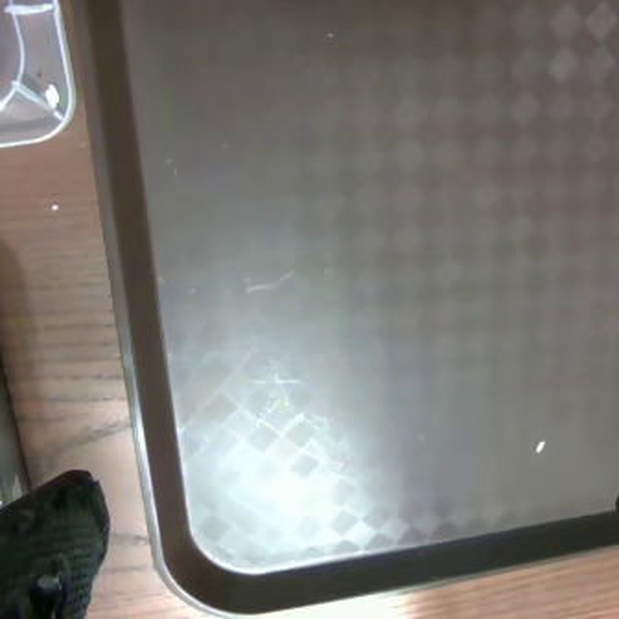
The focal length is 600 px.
finger alignment to the brown tray seen at (430, 146):
right by 3.1 cm / up by 1.4 cm
remaining gripper advance to the brown tray seen at (430, 146):
18.6 cm
